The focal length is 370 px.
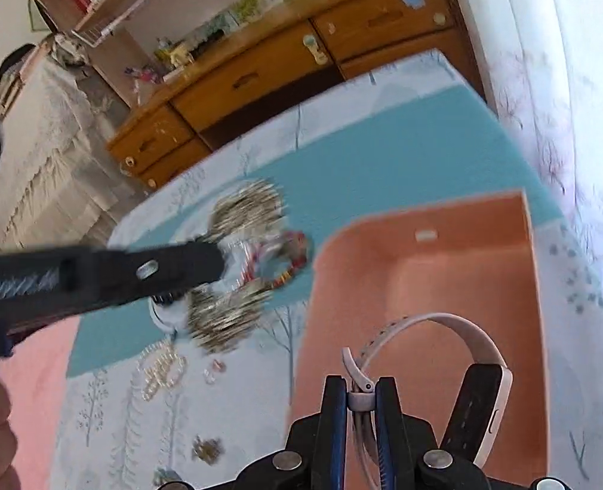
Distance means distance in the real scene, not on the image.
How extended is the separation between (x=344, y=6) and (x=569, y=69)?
71.2cm

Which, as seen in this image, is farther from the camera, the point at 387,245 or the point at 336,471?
the point at 387,245

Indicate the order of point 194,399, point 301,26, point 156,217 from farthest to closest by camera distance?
point 301,26
point 156,217
point 194,399

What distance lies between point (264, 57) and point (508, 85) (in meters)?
0.636

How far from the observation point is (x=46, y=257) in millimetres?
91

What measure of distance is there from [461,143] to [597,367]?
0.760 ft

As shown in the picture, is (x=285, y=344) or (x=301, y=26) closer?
(x=285, y=344)

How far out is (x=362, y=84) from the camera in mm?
492

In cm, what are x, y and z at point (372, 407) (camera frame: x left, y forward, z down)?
(-2.2, 10.6, 5.1)

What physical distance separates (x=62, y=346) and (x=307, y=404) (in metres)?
0.997

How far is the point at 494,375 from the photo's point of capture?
0.120 meters

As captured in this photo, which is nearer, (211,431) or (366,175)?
(211,431)

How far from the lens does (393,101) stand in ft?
1.366

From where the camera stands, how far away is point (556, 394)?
149mm

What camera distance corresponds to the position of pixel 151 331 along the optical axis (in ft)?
1.309

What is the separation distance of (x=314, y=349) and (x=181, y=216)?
1.288 feet

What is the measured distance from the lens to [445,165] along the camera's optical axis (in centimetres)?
30.1

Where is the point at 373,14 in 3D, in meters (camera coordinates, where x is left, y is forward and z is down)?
(-0.154, 0.785, -0.596)

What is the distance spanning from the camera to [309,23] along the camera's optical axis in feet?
2.719

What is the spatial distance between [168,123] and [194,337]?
3.164 ft

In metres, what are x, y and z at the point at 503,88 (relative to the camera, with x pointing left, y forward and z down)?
(-0.371, 0.583, -0.319)

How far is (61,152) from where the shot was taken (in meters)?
1.196

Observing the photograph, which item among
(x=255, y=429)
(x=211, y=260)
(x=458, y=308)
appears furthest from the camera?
(x=255, y=429)
